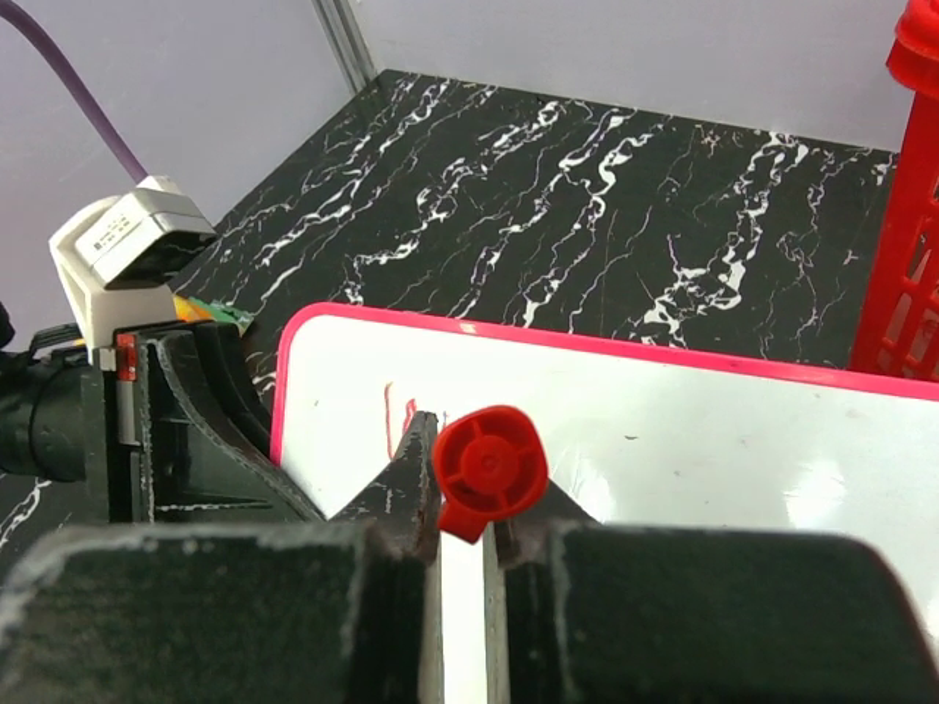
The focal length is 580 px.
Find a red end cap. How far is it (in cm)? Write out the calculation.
Location: (490, 465)
Endpoints: (485, 410), (495, 519)
Apparent span = sqrt((495 - 485)^2 + (519 - 410)^2) = 109 px
True span ≈ 1.6 cm
Depth = focal length * true span / apparent span = 580 * 1.6 / 109 = 8.5 cm
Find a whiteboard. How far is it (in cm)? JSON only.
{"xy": [663, 436], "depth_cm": 21.1}
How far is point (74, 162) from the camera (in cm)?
54.3
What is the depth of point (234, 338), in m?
0.289
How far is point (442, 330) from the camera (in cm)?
24.3
